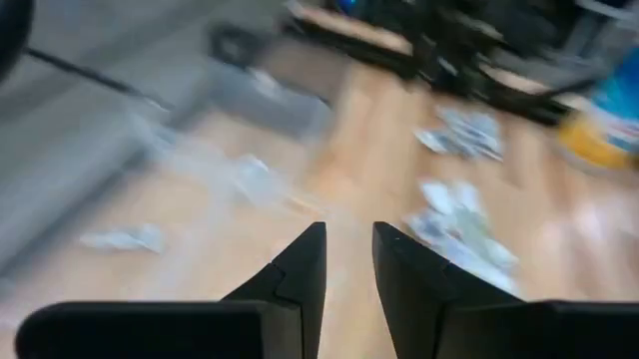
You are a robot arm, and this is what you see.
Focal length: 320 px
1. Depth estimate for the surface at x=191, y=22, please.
The distance from the camera to the surface at x=191, y=22 is 234.0cm.
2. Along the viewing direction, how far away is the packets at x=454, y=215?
The camera sees the packets at x=454, y=215 at a depth of 41.6cm.
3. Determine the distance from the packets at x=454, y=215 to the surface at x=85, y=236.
The vector from the packets at x=454, y=215 to the surface at x=85, y=236 has a length of 42.0cm.
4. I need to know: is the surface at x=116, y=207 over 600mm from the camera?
nope
